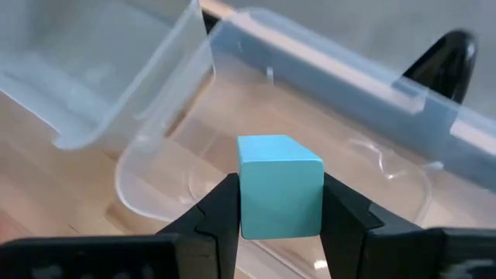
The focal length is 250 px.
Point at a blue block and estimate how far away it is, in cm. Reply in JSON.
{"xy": [281, 169], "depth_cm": 8.6}
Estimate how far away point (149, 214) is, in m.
0.215
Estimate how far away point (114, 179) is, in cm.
22.8
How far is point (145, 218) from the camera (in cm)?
21.7
